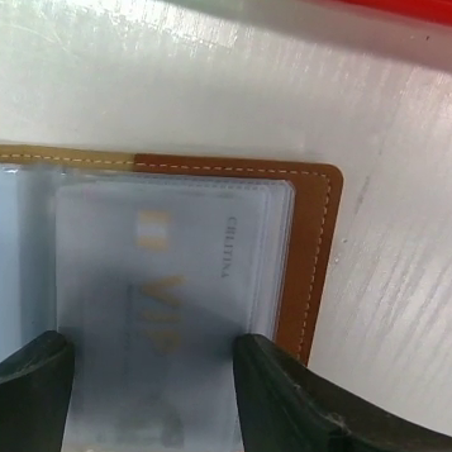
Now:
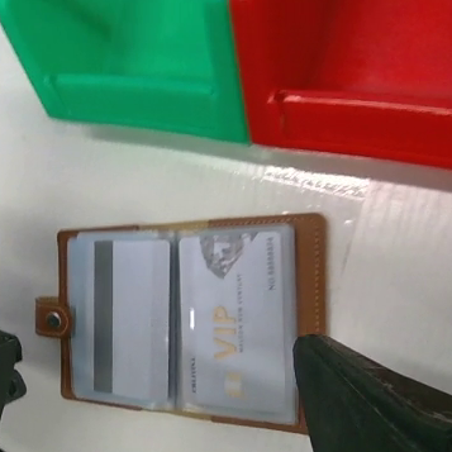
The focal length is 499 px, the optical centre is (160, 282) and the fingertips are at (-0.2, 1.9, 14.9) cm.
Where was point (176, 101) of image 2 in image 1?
out of view
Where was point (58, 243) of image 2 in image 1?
out of view
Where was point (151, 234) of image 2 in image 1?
[7, 169]
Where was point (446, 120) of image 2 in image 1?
out of view
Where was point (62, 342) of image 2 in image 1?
out of view
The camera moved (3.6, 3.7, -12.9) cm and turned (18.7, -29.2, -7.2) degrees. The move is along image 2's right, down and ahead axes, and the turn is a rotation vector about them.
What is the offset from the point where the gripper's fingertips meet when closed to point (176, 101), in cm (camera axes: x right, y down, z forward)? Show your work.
Match in image 1: out of view, so can't triangulate
Depth ≈ 22.0 cm
Right of the camera = (x − centre x) × depth ÷ focal length = (176 − 160) × 22.0 ÷ 499 = 0.7 cm
Down from the camera = (y − centre y) × depth ÷ focal length = (101 − 282) × 22.0 ÷ 499 = -8.0 cm
From the fingertips = (right, down, depth) − fingertips = (0.7, -8.0, 22.0) − (-0.2, 1.9, 14.9) = (0.9, -9.9, 7.1) cm
If I closed now, would that point be between the fingertips? no
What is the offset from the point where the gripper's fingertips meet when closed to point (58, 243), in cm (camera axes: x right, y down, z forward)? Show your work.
Match in image 1: out of view, so can't triangulate
Depth ≈ 30.2 cm
Right of the camera = (x − centre x) × depth ÷ focal length = (58 − 160) × 30.2 ÷ 499 = -6.2 cm
Down from the camera = (y − centre y) × depth ÷ focal length = (243 − 282) × 30.2 ÷ 499 = -2.4 cm
From the fingertips = (right, down, depth) − fingertips = (-6.2, -2.4, 30.2) − (-0.2, 1.9, 14.9) = (-6.0, -4.3, 15.3) cm
If I closed now, would that point be between the fingertips? no
